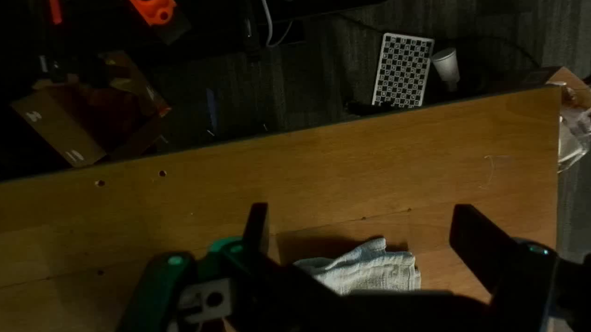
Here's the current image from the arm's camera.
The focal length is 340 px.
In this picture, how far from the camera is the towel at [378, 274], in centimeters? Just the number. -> 50.2
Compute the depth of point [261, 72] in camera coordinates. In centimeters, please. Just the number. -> 122.2
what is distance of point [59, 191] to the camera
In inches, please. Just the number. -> 17.4
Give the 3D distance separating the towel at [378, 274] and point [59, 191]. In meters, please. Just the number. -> 0.449
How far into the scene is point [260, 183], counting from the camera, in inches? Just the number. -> 18.2
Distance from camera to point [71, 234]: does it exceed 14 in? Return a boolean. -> True
